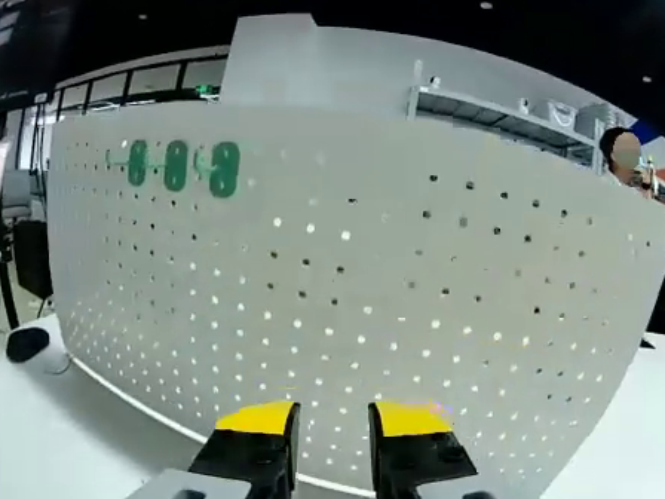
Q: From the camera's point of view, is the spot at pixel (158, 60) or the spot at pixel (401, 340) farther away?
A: the spot at pixel (158, 60)
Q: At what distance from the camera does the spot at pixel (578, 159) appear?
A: 2.25 meters
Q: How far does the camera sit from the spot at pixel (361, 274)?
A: 0.22 meters
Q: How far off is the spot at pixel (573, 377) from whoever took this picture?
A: 0.20 meters
